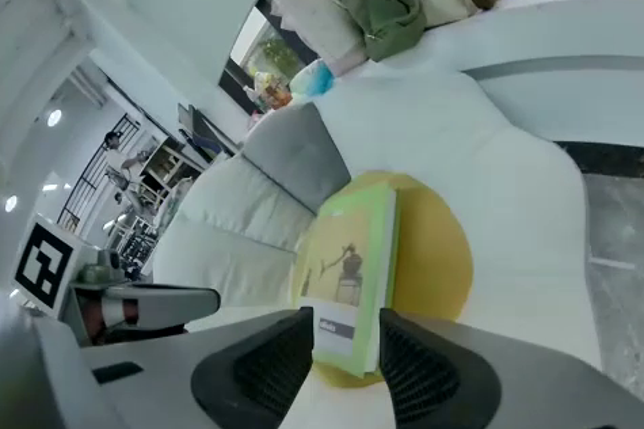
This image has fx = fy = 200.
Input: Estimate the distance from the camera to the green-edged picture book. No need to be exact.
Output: 27 centimetres
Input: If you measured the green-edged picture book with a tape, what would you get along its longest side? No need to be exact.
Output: 24 centimetres
